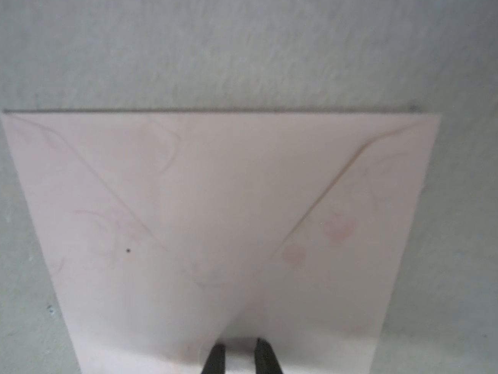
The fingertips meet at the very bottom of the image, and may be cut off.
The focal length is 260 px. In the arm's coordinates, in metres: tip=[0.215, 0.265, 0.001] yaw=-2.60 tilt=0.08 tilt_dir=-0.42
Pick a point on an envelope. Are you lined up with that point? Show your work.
Envelope: at (218, 226)
Going straight down, the gripper lands at: (238, 362)
Error right in the picture ≈ -0.004 m
Error up in the picture ≈ 0.053 m
Picture right, in the arm's axes = (cos(yaw), sin(yaw)) = (cos(-2.60), sin(-2.60)) = (-0.857, -0.516)
Picture up, in the arm's axes = (-sin(yaw), cos(yaw)) = (0.516, -0.857)
Move = error right × picture right + error up × picture up = -0.004 × (-0.857, -0.516) + 0.053 × (0.516, -0.857) = (0.031, -0.043) m
Goal = tip + move = (0.215, 0.265) + (0.031, -0.043) = (0.246, 0.222) m
Distance to move = √(0.031² + (-0.043)²) = 0.053 m
Lined up (within 0.02 m)? 0.053 ≥ 0.02, so no
